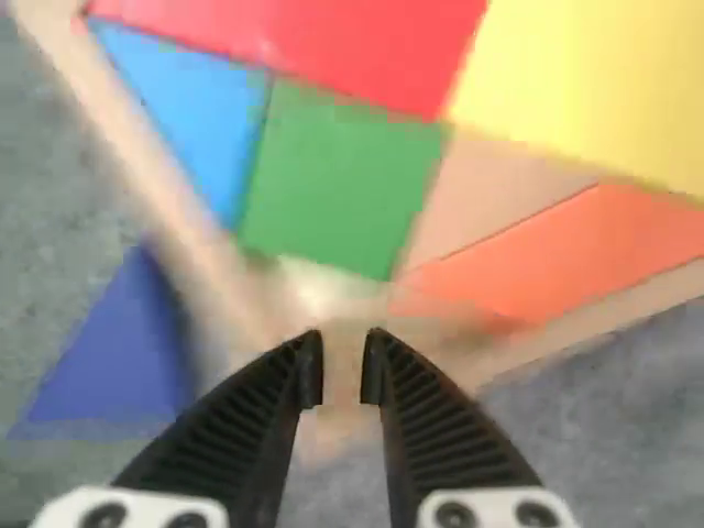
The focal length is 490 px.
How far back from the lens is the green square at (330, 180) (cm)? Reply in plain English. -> From the lens, the green square at (330, 180) is about 10.7 cm away.
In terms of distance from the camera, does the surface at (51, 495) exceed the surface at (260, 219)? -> Yes
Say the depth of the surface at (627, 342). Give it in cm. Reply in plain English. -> Looking through the camera, the surface at (627, 342) is about 12.7 cm away.
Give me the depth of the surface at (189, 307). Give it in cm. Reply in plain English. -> The range from the camera to the surface at (189, 307) is 12.3 cm.
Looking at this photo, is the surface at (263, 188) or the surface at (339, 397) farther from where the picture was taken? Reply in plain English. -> Of the surface at (263, 188) and the surface at (339, 397), the more remote from the camera is the surface at (339, 397).
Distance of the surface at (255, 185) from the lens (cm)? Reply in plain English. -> From the lens, the surface at (255, 185) is about 10.7 cm away.
